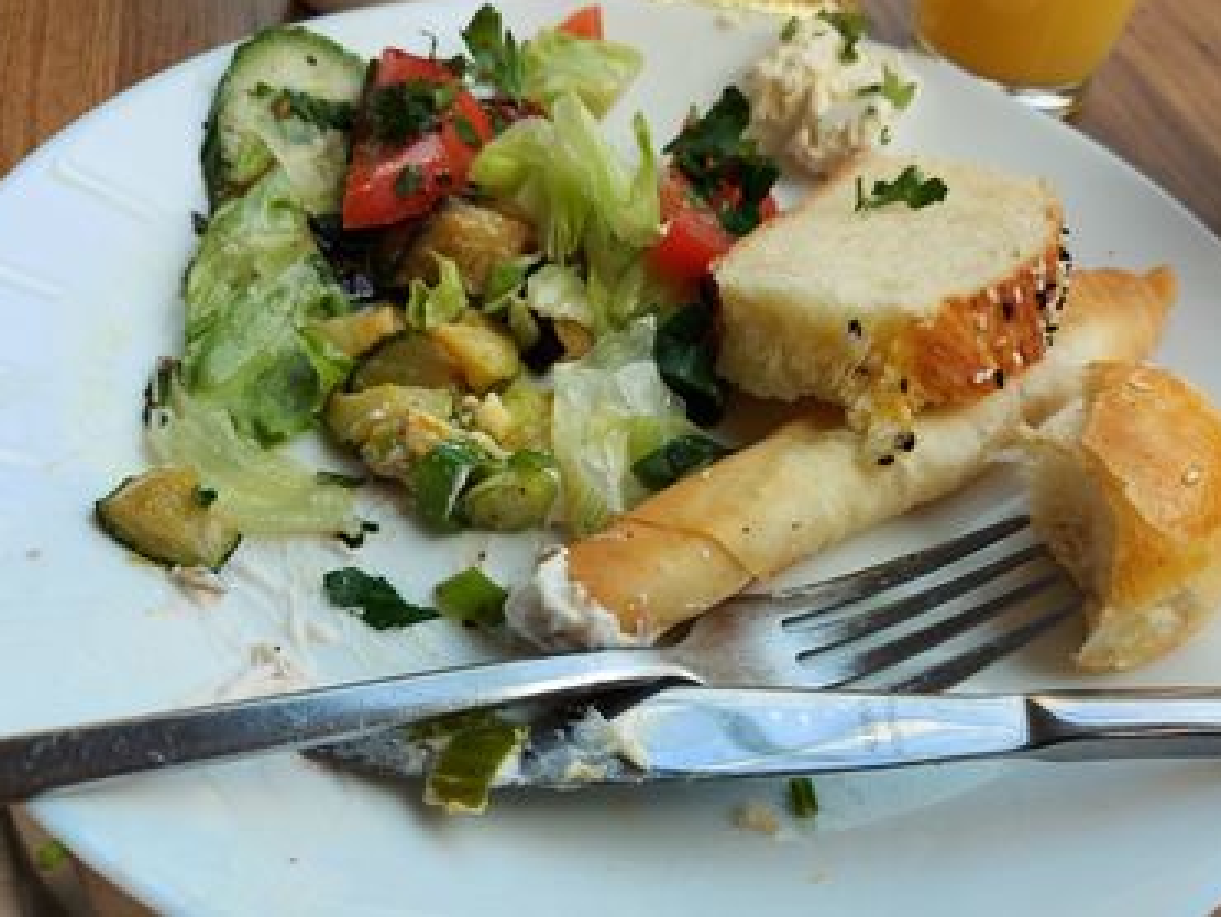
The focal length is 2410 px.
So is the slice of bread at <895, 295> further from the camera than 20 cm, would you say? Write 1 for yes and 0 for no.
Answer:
1
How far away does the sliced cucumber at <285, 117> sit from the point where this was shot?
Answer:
Looks like 45.6 cm.
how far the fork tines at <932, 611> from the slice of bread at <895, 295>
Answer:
approx 6.2 cm
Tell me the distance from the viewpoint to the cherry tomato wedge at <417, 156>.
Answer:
Looks like 44.6 cm.
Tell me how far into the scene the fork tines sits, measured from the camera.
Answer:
Its depth is about 39.9 cm.
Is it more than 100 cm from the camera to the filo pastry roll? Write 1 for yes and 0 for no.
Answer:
0
